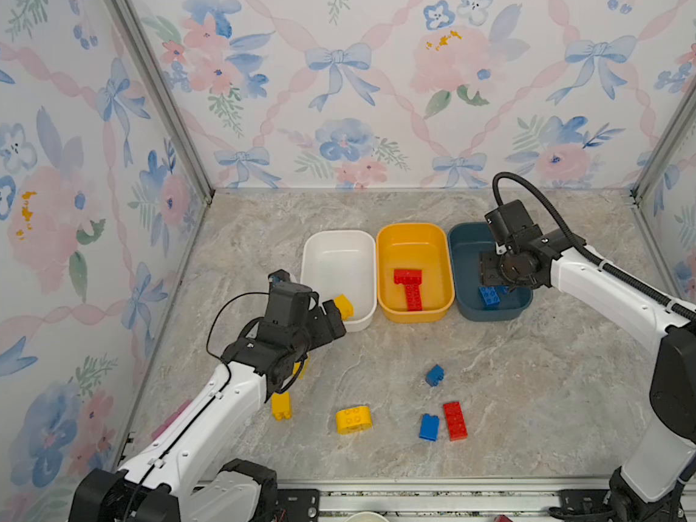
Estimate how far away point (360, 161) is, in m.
1.196
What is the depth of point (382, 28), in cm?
93.3
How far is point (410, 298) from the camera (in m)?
1.002
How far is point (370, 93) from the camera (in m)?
1.049
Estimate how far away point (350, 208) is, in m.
1.194
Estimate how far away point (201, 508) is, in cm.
53.4
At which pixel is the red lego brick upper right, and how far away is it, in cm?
(401, 276), 102.8 cm
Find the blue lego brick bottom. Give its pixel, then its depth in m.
(429, 430), 0.836 m
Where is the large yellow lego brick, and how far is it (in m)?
(356, 418), 0.821 m
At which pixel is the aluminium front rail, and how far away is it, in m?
(434, 520), 0.755 m
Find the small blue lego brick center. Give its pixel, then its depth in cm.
(436, 373), 89.7 cm
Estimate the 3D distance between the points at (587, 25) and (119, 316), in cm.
110.4
